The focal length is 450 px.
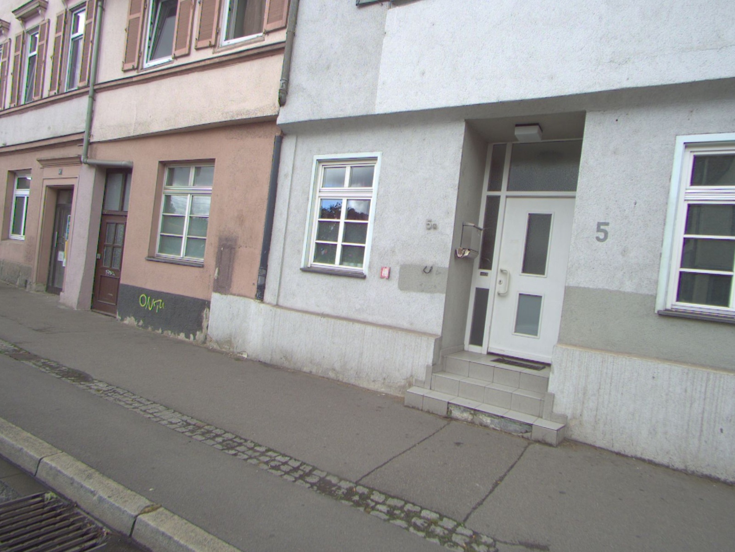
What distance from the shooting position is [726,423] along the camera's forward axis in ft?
13.0

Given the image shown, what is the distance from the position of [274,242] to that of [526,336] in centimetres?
399

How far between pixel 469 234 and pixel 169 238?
5.96 m

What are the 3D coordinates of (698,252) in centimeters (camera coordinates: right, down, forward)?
(321, -21, 439)

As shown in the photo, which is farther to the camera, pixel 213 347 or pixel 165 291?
pixel 165 291

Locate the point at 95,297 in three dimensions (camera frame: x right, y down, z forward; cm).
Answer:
(-598, 45, 998)

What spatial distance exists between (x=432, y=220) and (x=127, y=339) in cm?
544

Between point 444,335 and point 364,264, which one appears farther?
point 364,264

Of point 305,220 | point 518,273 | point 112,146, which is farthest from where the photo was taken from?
point 112,146

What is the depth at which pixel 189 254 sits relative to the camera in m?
8.43

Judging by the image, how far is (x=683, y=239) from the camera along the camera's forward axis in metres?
4.46

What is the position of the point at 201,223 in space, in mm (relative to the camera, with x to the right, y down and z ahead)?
(-3011, -920, 8298)

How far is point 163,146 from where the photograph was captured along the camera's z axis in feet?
28.6

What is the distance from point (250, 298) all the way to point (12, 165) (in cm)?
994

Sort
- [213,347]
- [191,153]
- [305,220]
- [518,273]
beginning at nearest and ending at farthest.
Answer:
[518,273] < [305,220] < [213,347] < [191,153]

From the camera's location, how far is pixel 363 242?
6786mm

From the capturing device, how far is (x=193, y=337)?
7930 millimetres

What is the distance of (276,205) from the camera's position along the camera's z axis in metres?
7.23

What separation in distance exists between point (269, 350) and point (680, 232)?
17.7 ft

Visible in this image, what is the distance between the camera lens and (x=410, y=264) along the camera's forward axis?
19.5 feet

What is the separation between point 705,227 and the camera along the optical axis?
4.37 m

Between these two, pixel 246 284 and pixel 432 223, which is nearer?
pixel 432 223

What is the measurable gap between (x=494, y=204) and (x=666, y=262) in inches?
123
